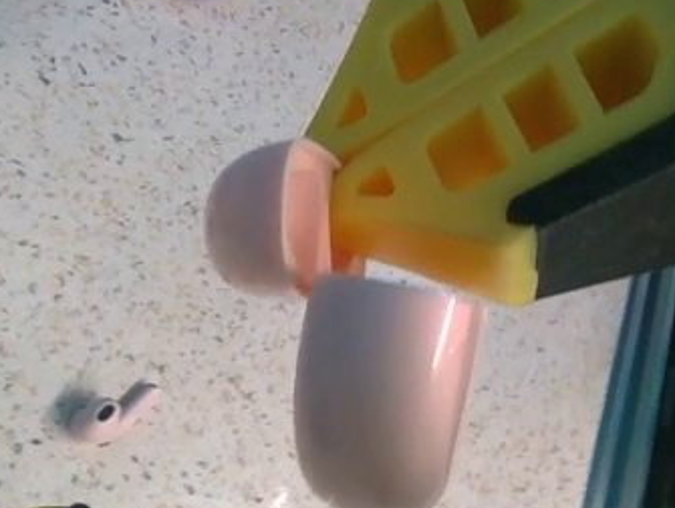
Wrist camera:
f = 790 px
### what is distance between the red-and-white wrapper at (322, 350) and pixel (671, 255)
Not in frame

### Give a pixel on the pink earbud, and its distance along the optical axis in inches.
(107, 416), 9.8 inches

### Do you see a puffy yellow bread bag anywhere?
No

